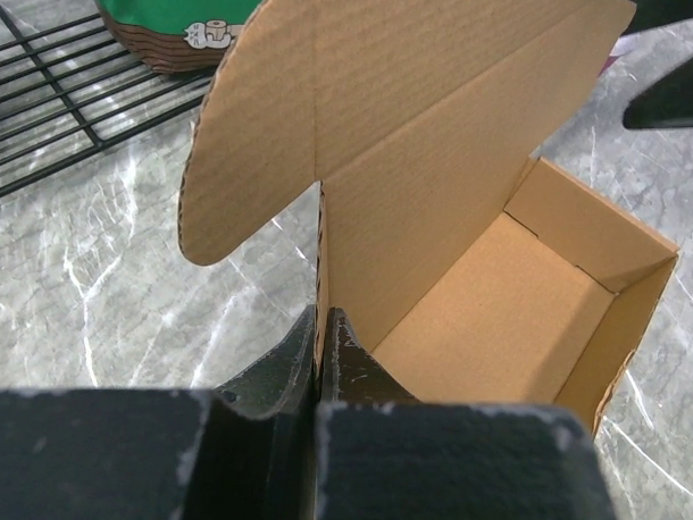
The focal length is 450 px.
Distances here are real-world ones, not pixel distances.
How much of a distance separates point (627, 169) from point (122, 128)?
0.363 meters

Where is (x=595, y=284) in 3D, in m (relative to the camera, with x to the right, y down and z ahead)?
(0.156, 0.015, 0.277)

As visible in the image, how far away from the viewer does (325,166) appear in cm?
10.8

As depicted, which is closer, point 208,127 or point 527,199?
point 208,127

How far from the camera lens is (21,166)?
0.261 metres

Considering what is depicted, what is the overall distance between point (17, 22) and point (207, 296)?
244mm

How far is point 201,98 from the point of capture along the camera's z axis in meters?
0.289

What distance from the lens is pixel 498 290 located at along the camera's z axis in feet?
0.870

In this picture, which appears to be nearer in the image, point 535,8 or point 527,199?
point 535,8

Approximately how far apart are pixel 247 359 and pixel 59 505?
0.213 m

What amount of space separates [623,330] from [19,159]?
0.357 meters

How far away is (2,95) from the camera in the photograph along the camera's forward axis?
276mm

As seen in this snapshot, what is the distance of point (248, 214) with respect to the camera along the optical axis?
0.320 ft

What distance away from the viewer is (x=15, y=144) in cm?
26.5

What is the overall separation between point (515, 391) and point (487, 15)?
0.186 meters

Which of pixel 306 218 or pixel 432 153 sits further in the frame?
pixel 306 218

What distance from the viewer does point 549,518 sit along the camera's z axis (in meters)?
0.029

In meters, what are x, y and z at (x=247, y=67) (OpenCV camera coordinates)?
(-0.017, -0.034, 0.078)

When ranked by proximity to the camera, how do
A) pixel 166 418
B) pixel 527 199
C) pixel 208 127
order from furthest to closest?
pixel 527 199 → pixel 208 127 → pixel 166 418

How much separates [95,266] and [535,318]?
25.2cm

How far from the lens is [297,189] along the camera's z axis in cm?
10.5

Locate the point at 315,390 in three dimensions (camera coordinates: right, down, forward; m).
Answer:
(-0.006, 0.025, 0.086)

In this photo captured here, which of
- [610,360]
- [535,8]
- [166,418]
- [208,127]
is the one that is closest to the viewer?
[166,418]
